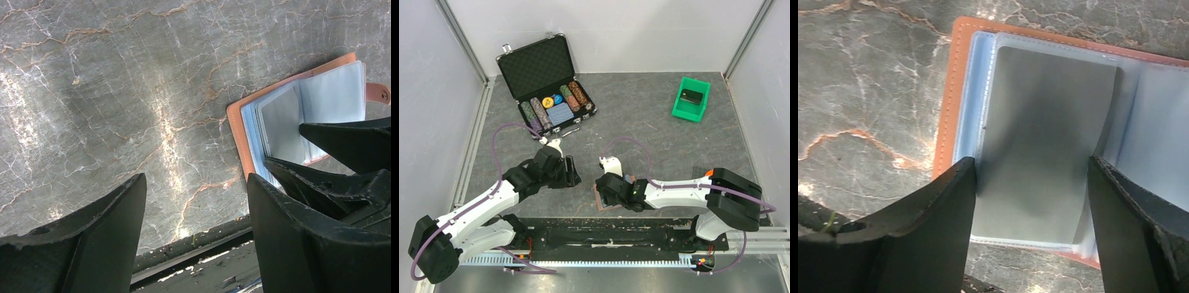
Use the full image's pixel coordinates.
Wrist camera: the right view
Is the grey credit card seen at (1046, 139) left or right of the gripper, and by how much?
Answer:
0.6 cm to the right.
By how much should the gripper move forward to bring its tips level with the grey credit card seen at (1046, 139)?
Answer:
~0.7 cm.
